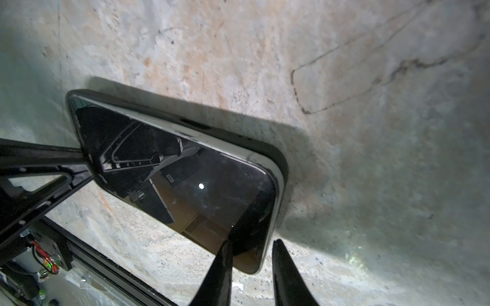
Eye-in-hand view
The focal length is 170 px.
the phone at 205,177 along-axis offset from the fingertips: 0.015 meters
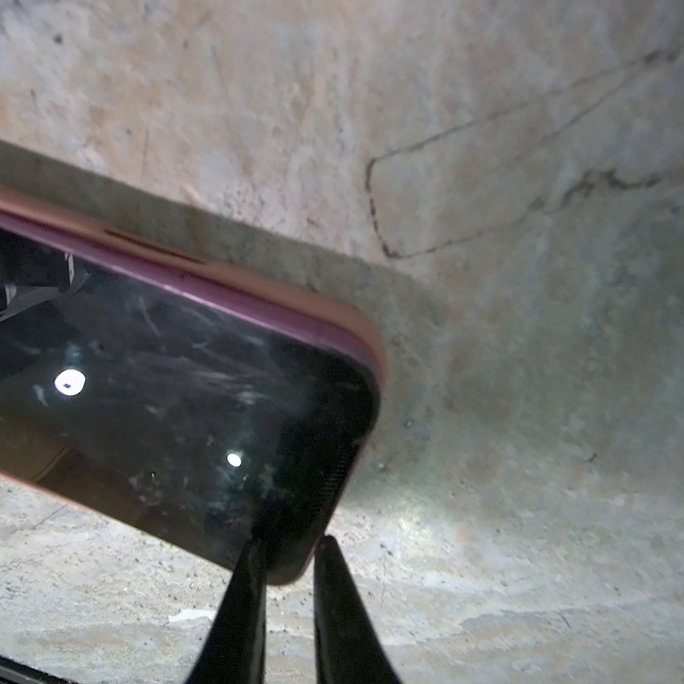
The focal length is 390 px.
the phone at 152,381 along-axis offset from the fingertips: 0.006 meters
